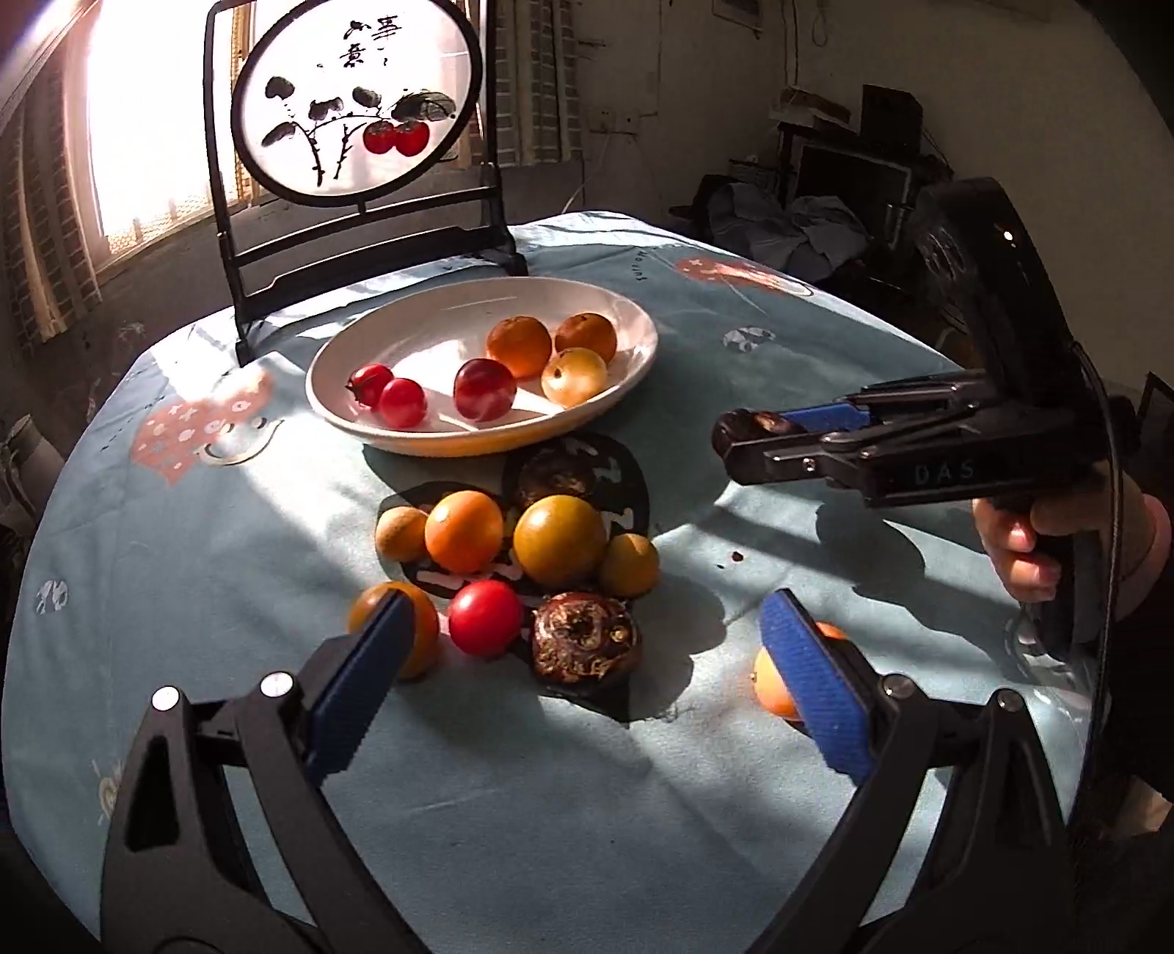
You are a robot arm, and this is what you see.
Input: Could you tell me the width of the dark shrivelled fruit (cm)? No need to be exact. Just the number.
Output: 4
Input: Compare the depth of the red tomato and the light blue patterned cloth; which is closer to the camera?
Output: red tomato
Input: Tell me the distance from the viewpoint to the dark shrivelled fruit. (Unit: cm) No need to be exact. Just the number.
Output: 15
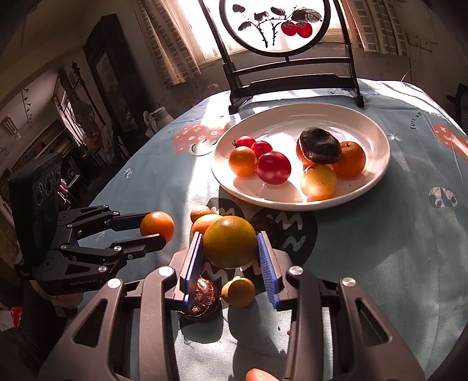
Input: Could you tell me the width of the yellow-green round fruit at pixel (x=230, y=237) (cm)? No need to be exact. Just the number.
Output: 3
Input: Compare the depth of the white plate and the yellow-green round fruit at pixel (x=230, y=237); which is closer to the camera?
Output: yellow-green round fruit
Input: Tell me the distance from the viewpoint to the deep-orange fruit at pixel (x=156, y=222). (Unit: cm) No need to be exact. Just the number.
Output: 17
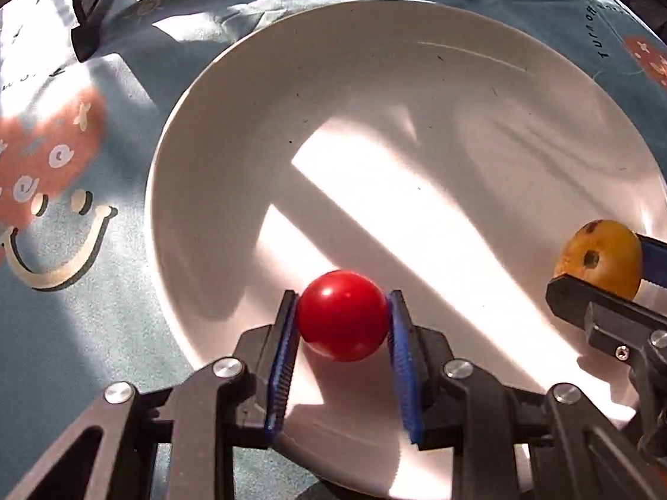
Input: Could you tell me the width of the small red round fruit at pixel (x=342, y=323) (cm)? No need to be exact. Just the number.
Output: 3
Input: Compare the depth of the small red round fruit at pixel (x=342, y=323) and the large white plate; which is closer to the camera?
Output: small red round fruit
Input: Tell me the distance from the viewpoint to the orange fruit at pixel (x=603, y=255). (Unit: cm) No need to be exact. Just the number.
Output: 10
